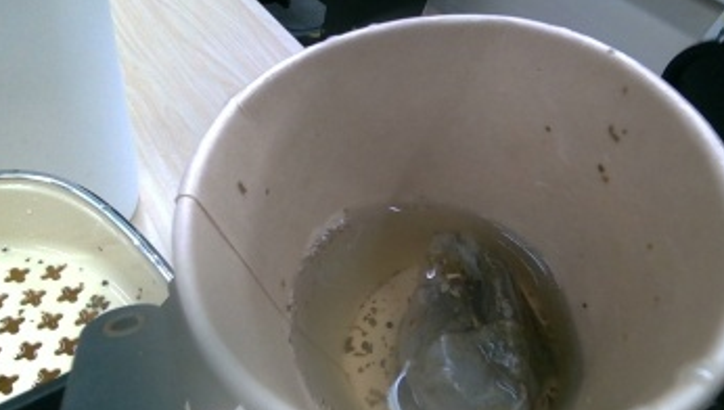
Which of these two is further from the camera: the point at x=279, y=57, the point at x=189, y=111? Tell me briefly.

Looks like the point at x=279, y=57.

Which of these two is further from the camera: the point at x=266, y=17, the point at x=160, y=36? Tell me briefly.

Looks like the point at x=266, y=17.

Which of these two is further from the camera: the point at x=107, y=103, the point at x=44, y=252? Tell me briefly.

Looks like the point at x=107, y=103.

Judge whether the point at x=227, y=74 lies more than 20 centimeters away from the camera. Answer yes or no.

yes

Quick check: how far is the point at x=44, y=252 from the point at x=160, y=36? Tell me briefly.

approx 38.1 centimeters

